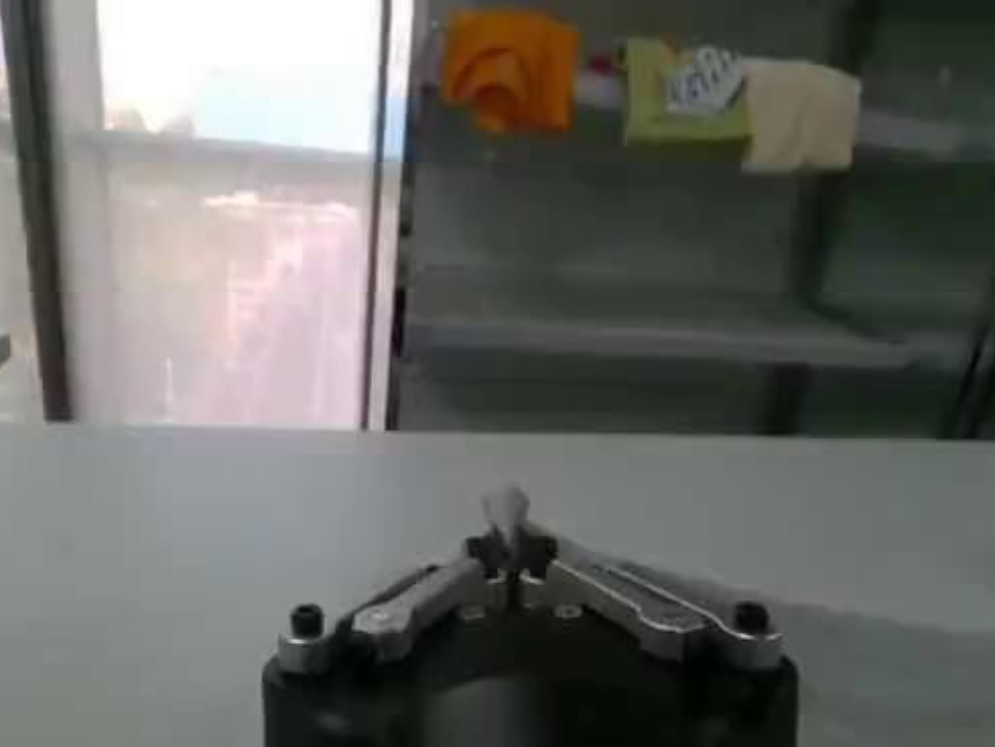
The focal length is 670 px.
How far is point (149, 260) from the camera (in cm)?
146.8
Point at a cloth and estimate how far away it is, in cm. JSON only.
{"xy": [508, 55], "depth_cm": 88.1}
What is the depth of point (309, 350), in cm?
156.7
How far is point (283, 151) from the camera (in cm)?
142.0
